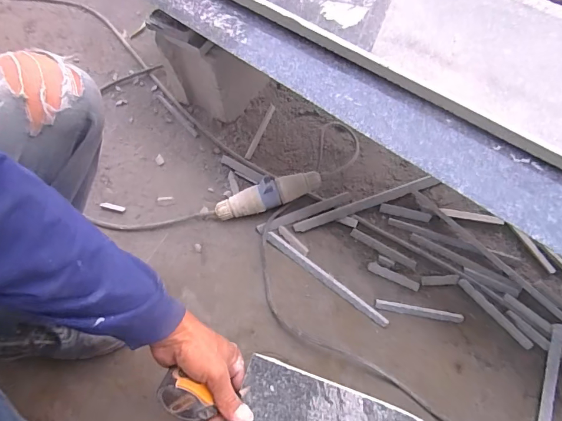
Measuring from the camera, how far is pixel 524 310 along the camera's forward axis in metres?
0.68

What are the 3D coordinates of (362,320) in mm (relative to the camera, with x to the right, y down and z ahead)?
(137, 187, 682)

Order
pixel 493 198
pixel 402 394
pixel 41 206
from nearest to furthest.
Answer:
pixel 41 206 < pixel 493 198 < pixel 402 394

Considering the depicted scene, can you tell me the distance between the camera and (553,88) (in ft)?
1.81

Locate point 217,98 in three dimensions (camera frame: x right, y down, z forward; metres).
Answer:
(-0.119, -0.209, 0.751)

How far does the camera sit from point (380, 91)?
57.9 cm

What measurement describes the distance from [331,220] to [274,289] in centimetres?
16.6

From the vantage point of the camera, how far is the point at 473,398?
24.77 inches

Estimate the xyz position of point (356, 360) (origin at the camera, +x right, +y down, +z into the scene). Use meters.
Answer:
(0.123, 0.245, 0.660)

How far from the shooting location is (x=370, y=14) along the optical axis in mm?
612

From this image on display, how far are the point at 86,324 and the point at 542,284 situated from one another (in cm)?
71.0

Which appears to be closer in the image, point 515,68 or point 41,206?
point 41,206

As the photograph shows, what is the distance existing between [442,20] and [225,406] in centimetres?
62.1

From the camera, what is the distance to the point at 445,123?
55.5 centimetres

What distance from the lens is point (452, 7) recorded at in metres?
0.64

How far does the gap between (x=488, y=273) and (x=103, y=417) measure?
2.264 ft

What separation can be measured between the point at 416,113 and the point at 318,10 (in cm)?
22.3

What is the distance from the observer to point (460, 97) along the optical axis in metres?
0.55

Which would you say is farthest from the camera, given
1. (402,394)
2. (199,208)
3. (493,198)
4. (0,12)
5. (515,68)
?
(0,12)

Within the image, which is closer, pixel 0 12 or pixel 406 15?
pixel 406 15

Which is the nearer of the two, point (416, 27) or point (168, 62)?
point (416, 27)

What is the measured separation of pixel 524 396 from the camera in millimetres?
629

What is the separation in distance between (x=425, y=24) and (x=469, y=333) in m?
0.50
